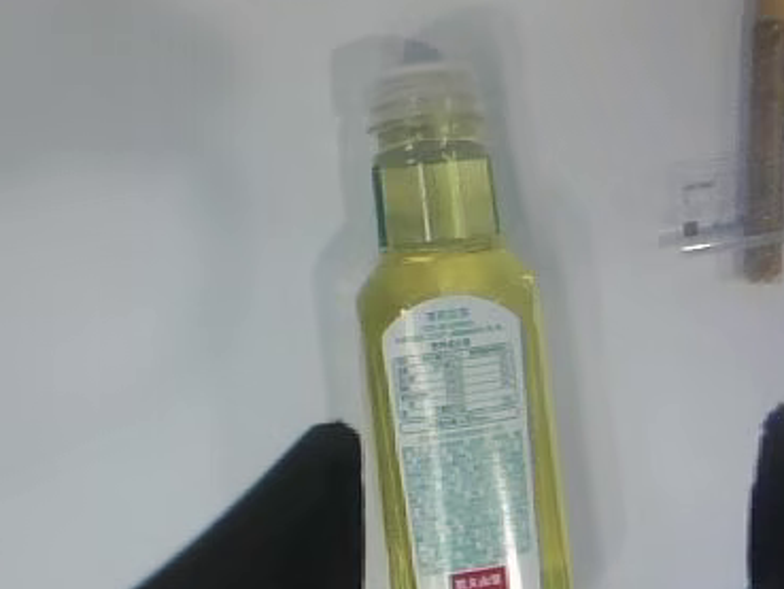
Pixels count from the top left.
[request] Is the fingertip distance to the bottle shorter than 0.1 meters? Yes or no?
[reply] no
